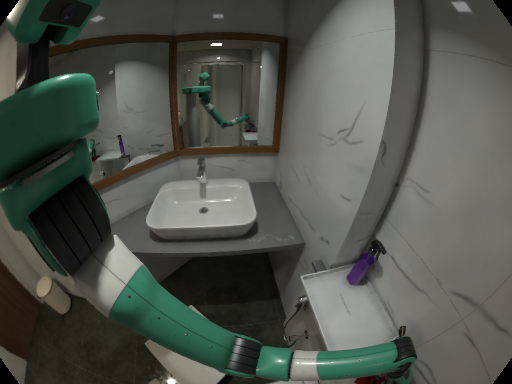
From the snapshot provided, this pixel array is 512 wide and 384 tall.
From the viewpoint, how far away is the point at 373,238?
61.5cm

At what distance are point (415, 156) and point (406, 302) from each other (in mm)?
489

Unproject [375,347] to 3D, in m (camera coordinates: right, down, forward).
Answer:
(0.253, 0.329, 0.228)

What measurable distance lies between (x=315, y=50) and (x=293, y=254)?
1.171 m

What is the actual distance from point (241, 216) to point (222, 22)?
4.109 ft

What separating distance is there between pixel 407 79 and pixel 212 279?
74.12 inches

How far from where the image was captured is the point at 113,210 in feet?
3.051

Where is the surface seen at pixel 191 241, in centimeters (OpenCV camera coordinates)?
(-34.0, 26.1, 90.3)

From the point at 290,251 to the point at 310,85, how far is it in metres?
1.017

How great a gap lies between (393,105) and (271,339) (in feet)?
5.195

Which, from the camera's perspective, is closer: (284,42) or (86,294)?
(86,294)

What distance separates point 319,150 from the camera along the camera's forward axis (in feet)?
2.490

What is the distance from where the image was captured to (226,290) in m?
1.479

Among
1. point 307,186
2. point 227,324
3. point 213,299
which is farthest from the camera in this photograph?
point 213,299

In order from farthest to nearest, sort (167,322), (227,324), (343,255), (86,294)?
(227,324), (343,255), (167,322), (86,294)

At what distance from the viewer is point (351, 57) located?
0.439 m

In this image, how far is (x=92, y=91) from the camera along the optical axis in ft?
0.429

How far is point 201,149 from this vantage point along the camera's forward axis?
123.5 cm

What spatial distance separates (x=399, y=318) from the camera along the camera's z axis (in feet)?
1.327

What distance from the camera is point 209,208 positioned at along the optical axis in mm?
1118

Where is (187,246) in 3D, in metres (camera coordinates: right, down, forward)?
(-0.352, 0.280, 0.871)

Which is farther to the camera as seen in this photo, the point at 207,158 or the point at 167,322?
the point at 207,158

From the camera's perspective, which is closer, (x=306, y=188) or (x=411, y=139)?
(x=411, y=139)
